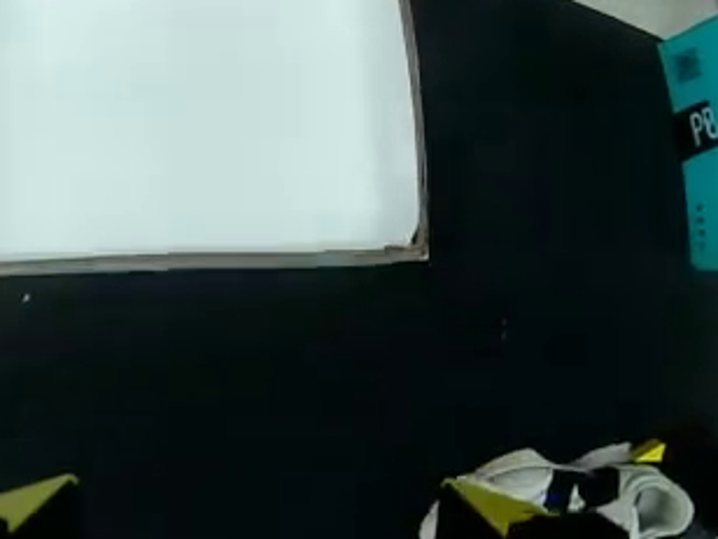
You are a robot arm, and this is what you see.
[INFO] camera depth of the sneaker at x=590, y=491 (centimeters): 37.6
[INFO] depth to the box at x=162, y=71 (centimeters): 35.9
[INFO] farther of pixel x=446, y=512 and pixel x=315, y=456: pixel x=315, y=456
